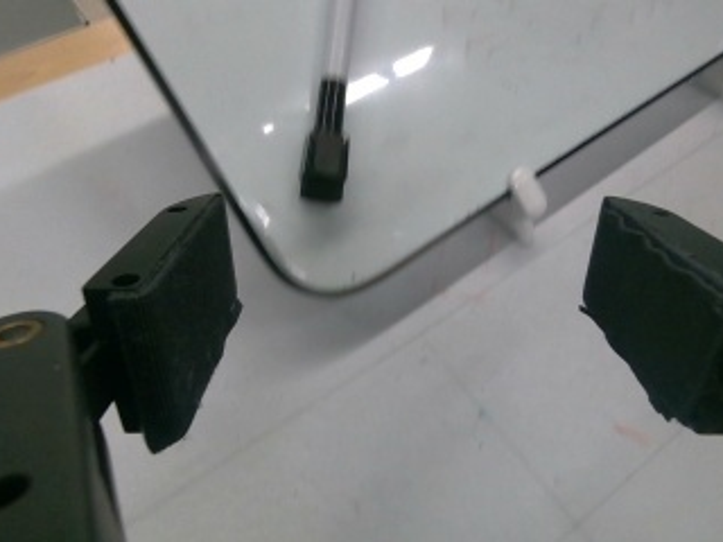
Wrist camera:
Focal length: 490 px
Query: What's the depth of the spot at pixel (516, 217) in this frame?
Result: 226 mm
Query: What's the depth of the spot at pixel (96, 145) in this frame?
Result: 299 mm
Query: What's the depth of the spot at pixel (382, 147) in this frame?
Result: 196 mm
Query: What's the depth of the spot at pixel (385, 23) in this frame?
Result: 196 mm
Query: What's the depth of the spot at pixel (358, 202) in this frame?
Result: 193 mm
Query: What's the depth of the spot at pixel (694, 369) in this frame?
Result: 77 mm
